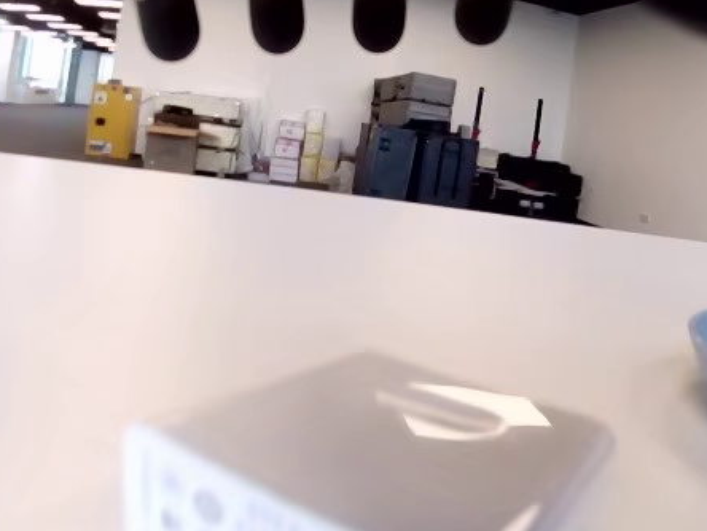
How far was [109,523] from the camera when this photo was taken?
11.9cm

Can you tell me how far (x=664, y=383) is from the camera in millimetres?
233

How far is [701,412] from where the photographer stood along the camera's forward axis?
20.5 cm

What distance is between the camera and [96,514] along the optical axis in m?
0.121

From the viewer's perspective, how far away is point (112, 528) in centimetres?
11.8

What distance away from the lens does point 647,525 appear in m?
0.135

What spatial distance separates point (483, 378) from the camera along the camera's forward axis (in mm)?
225

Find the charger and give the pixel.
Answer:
[367,482]
